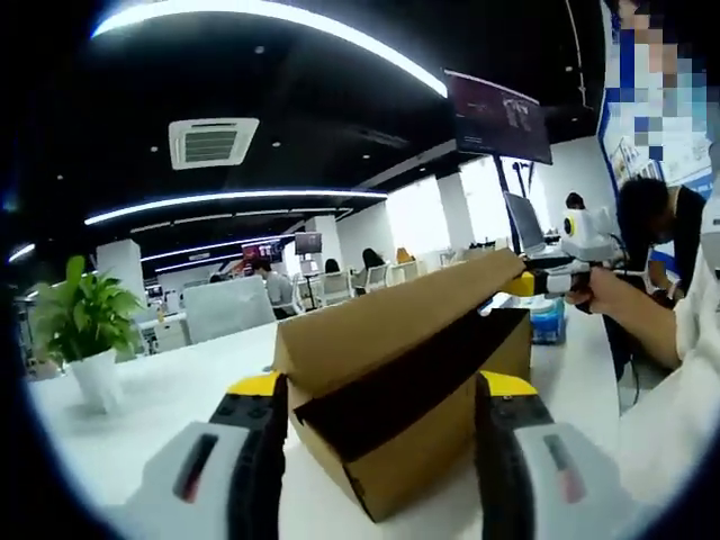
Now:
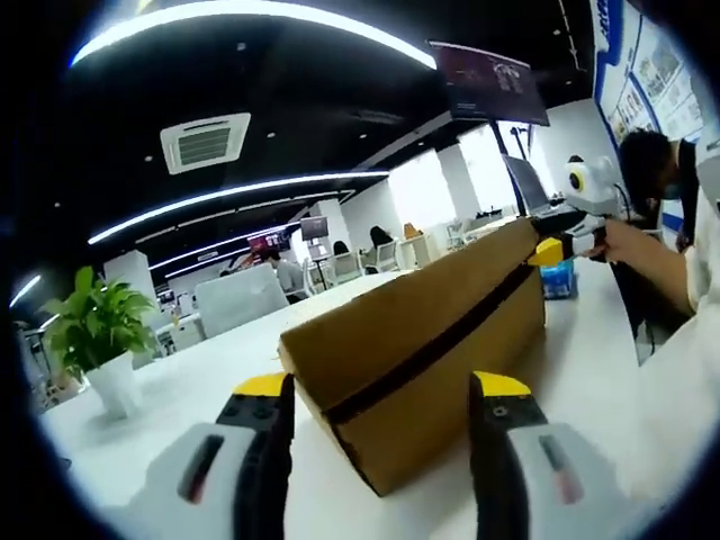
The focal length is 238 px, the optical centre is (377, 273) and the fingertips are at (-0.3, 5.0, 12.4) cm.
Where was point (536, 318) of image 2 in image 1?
[523, 358]
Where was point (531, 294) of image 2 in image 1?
[521, 336]
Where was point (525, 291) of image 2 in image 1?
[517, 334]
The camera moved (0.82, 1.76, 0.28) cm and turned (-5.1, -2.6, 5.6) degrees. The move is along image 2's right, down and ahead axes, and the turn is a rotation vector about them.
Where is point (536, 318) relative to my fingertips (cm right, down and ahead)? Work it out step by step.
In image 1: (523, 358)
Lens distortion: too large to triangulate
Depth by eye ≈ 24.9 cm
Right of the camera ≈ 20.1 cm
Down from the camera ≈ 5.7 cm
Offset = (right, down, depth) - fingertips = (20.1, 5.7, 24.9) - (-0.3, 5.0, 12.4) = (20.4, 0.7, 12.5) cm
Between the fingers? no
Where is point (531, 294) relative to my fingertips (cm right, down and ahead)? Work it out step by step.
In image 1: (521, 336)
Lens distortion: too large to triangulate
Depth by eye ≈ 23.3 cm
Right of the camera ≈ 17.9 cm
Down from the camera ≈ 2.4 cm
Offset = (right, down, depth) - fingertips = (17.9, 2.4, 23.3) - (-0.3, 5.0, 12.4) = (18.2, -2.6, 10.9) cm
Between the fingers? no
